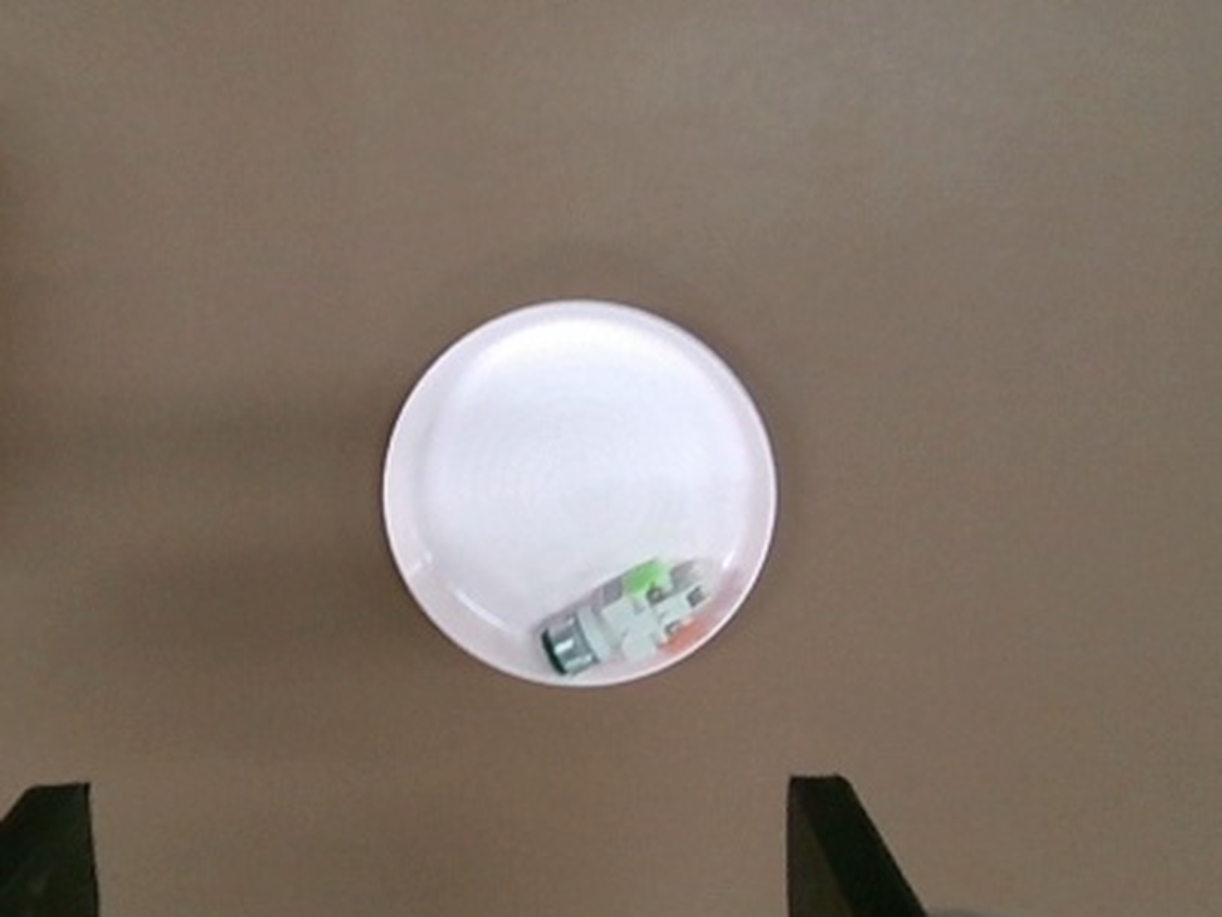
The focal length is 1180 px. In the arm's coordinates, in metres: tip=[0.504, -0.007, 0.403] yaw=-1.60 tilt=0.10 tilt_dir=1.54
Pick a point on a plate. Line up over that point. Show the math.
Plate: pixel (577, 467)
Spot straight below the gripper: (571, 400)
Error right in the picture ≈ 0.002 m
Error up in the picture ≈ -0.032 m
Picture right, in the arm's axes = (cos(yaw), sin(yaw)) = (cos(-1.60), sin(-1.60)) = (-0.029, -1.000)
Picture up, in the arm's axes = (-sin(yaw), cos(yaw)) = (1.000, -0.029)
Move = error right × picture right + error up × picture up = 0.002 × (-0.029, -1.000) + (-0.032) × (1.000, -0.029) = (-0.032, -0.001) m
New position = tip + move = (0.504, -0.007) + (-0.032, -0.001) = (0.472, -0.008) m
Length of the move = √((-0.032)² + (-0.001)²) = 0.032 m
Lined up to begin with (within 0.02 m)? 0.032 ≥ 0.02, so no
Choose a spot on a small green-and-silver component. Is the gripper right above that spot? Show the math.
Small green-and-silver component: pixel (629, 613)
Spot straight below the gripper: (571, 400)
Error right in the picture ≈ 0.027 m
Error up in the picture ≈ -0.095 m
Picture right, in the arm's axes = (cos(yaw), sin(yaw)) = (cos(-1.60), sin(-1.60)) = (-0.029, -1.000)
Picture up, in the arm's axes = (-sin(yaw), cos(yaw)) = (1.000, -0.029)
Move = error right × picture right + error up × picture up = 0.027 × (-0.029, -1.000) + (-0.095) × (1.000, -0.029) = (-0.096, -0.024) m
New position = tip + move = (0.504, -0.007) + (-0.096, -0.024) = (0.408, -0.031) m
Length of the move = √((-0.096)² + (-0.024)²) = 0.099 m
Lined up (within 0.02 m)? 0.099 ≥ 0.02, so no
